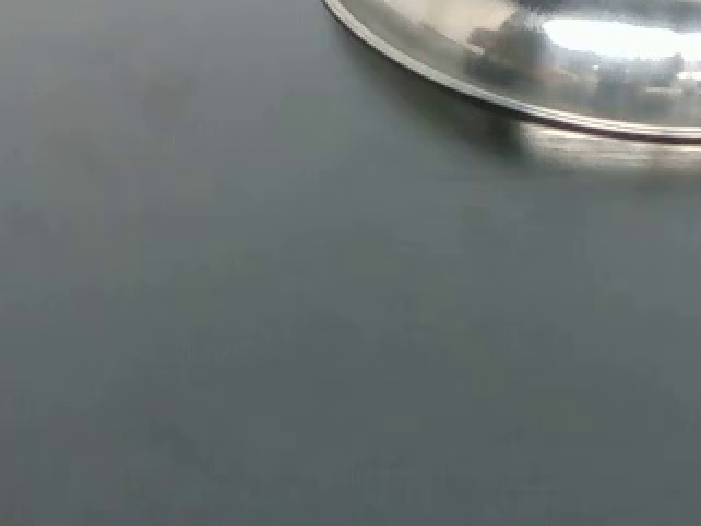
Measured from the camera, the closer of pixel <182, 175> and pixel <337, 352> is pixel <337, 352>.
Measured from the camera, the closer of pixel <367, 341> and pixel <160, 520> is pixel <160, 520>.
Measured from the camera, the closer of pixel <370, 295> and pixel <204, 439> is pixel <204, 439>.
